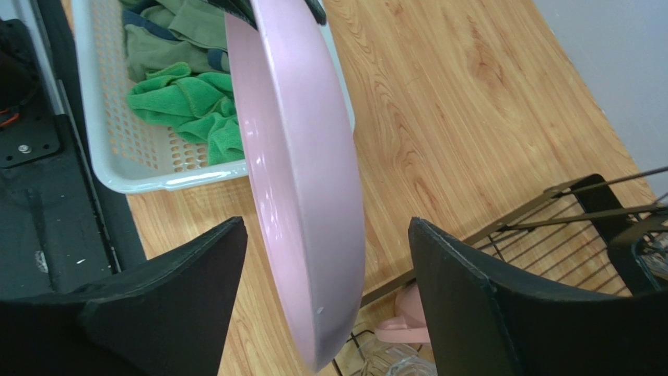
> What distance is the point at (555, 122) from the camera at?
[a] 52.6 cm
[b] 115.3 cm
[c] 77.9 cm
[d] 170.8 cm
a
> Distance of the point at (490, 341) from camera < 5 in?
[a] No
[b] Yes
b
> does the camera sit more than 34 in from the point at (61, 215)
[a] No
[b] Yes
a
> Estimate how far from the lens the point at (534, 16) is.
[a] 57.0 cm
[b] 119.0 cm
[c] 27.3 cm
a
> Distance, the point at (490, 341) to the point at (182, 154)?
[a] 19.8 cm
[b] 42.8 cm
b
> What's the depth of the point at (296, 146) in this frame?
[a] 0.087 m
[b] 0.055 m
a
